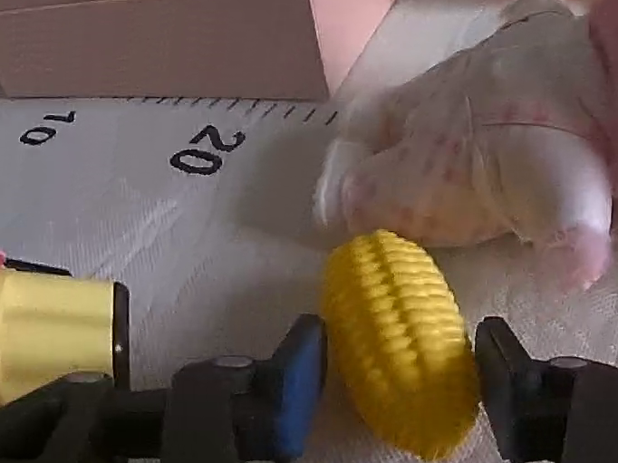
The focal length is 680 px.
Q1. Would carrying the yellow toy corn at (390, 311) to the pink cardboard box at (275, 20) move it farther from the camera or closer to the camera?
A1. Farther

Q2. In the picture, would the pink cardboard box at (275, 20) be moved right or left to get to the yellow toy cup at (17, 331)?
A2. Left

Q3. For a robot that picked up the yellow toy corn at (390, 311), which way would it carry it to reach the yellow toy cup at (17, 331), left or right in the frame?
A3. Left

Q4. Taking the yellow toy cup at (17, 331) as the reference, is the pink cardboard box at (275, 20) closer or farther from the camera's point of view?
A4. Farther

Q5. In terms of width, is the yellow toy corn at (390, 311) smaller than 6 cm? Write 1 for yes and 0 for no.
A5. 1

